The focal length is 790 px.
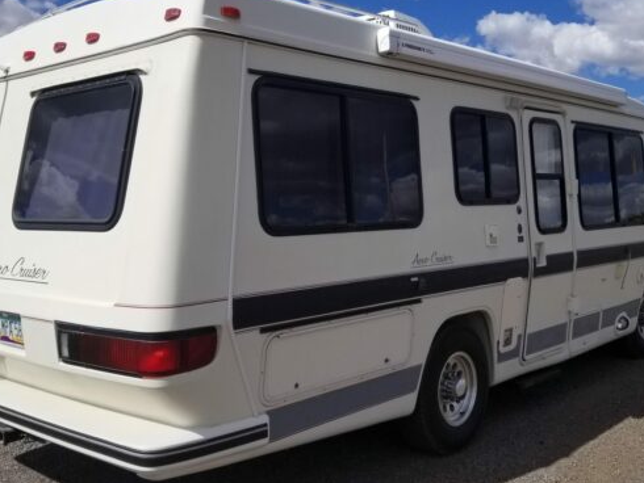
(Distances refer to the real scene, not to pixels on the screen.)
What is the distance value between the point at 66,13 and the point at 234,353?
2.10m

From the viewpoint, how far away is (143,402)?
3.51 metres

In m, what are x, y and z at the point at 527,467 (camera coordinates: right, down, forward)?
(1.25, 1.37, 4.84)

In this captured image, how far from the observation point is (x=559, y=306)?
5.97 metres

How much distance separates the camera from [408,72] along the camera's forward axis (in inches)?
181

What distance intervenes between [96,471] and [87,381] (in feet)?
4.22

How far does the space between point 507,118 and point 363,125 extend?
1.57 m

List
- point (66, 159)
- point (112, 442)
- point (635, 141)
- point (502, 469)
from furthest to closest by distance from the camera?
point (635, 141) → point (502, 469) → point (66, 159) → point (112, 442)

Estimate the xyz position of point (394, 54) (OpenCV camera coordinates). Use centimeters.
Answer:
(41, -105, 439)

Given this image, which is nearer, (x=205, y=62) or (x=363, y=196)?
(x=205, y=62)

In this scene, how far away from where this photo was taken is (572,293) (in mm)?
6112

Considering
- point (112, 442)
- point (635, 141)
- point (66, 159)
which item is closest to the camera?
point (112, 442)

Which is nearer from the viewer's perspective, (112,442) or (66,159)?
(112,442)

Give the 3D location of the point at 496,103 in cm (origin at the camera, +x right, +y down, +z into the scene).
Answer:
(118, -94, 533)

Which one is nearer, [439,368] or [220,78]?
[220,78]

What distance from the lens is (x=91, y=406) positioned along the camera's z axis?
12.5ft

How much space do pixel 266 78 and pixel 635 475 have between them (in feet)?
10.4

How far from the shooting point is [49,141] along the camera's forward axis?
417 cm

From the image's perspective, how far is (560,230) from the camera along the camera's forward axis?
19.4 ft

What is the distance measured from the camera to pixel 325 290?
3959 mm

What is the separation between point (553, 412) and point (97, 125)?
3.94 meters

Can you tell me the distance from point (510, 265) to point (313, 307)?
195cm

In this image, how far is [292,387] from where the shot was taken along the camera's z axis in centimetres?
385
